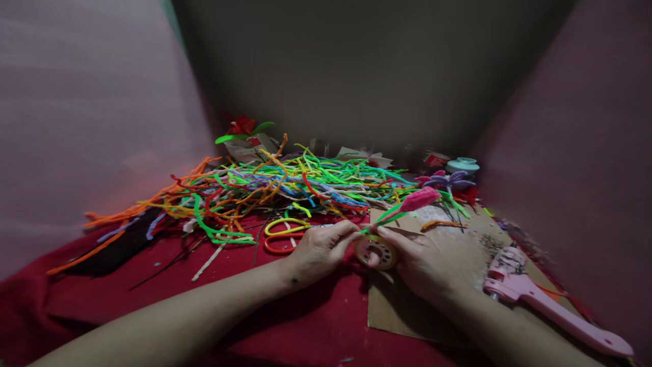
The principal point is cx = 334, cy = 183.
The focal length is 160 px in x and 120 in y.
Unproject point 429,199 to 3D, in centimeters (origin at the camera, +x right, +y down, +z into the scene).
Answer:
(11.6, 2.6, 19.7)

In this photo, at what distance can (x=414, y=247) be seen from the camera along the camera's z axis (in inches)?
7.30

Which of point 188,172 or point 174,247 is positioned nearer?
point 174,247

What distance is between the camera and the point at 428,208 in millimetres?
371

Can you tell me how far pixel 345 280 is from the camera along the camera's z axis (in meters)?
0.235

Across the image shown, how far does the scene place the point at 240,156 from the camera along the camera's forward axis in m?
0.516

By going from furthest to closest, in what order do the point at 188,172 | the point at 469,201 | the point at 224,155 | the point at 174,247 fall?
the point at 224,155, the point at 188,172, the point at 469,201, the point at 174,247

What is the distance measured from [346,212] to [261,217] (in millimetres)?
184

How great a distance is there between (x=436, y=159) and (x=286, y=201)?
1.360 feet

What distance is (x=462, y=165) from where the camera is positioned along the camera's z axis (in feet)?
1.301

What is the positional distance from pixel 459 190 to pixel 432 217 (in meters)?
0.141

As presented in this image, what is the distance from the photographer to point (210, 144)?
0.479m

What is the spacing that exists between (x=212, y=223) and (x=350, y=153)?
400mm

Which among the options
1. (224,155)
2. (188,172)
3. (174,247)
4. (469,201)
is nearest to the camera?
(174,247)

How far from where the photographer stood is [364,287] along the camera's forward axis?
22.4cm

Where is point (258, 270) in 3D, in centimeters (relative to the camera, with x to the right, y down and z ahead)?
(-9.0, 13.7, 19.1)

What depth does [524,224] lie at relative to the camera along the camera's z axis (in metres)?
0.297

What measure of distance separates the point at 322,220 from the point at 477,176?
0.412 metres

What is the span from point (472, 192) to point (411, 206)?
1.031 feet

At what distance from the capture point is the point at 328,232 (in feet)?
0.649

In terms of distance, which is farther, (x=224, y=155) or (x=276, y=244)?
(x=224, y=155)

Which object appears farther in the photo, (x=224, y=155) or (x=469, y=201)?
(x=224, y=155)

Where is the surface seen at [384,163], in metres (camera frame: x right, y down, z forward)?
(0.164, -0.085, 0.527)
